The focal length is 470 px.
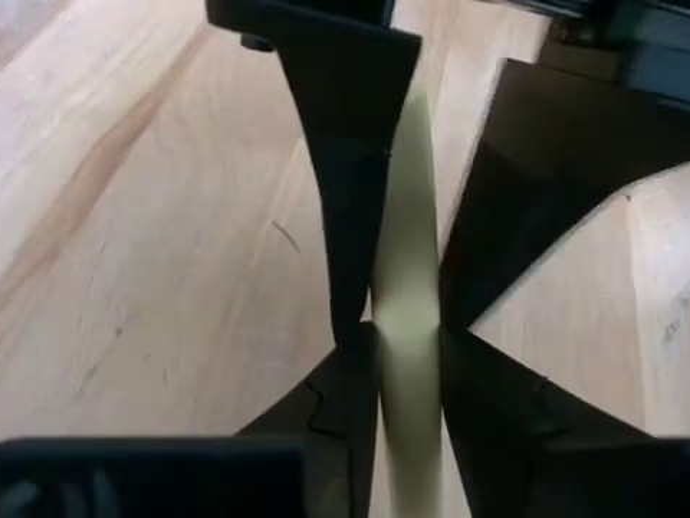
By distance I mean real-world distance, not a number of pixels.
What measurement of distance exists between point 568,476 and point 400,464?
0.05m

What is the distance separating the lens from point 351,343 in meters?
0.09

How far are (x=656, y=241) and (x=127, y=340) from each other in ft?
0.67

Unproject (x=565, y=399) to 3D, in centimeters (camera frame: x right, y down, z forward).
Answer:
(3.2, 2.1, 6.7)

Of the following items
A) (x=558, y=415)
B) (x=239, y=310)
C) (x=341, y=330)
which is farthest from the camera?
(x=239, y=310)

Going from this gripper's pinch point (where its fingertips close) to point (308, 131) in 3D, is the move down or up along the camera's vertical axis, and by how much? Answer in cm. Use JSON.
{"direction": "up", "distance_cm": 4.2}

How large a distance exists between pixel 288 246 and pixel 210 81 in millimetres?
73

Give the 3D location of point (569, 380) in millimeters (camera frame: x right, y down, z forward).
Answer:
(74, 40, 150)

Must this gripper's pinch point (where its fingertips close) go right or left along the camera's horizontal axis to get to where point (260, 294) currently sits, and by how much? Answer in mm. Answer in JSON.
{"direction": "left", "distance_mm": 39}

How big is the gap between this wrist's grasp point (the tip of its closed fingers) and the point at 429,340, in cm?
0.8

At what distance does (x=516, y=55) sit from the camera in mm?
232

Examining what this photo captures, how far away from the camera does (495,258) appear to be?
100mm

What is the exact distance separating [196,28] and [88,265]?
107mm

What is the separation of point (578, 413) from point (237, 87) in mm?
157

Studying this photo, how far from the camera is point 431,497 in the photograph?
0.322 ft

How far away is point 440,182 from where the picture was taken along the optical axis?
17.7 cm

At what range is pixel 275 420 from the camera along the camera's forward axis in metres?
0.06

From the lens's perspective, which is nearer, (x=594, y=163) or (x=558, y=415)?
(x=558, y=415)

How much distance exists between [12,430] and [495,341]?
132mm

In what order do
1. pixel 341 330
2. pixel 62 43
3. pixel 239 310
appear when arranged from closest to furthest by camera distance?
pixel 341 330 < pixel 239 310 < pixel 62 43

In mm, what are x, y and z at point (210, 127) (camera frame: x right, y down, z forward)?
(-46, -45, 162)

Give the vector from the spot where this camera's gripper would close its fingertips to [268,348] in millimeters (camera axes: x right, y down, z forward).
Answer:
(-36, 6, 21)

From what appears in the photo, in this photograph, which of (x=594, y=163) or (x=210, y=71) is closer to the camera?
(x=594, y=163)

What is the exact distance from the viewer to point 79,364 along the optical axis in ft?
0.38

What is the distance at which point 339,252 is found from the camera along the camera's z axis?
0.10 m

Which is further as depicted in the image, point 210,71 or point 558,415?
point 210,71

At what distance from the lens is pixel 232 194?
151 millimetres
